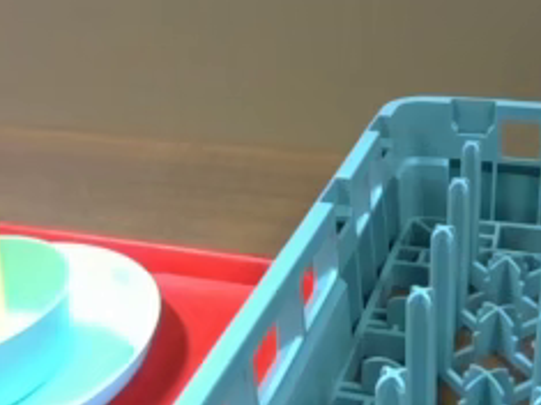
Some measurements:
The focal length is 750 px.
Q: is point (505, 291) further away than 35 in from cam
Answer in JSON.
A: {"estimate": false}
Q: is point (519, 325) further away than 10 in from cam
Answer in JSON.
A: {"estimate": true}
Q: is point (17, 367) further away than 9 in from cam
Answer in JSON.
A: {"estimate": true}
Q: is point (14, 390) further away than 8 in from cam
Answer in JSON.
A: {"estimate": true}
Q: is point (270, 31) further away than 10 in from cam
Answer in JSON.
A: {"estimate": true}
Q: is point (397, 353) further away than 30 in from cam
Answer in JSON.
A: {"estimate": false}
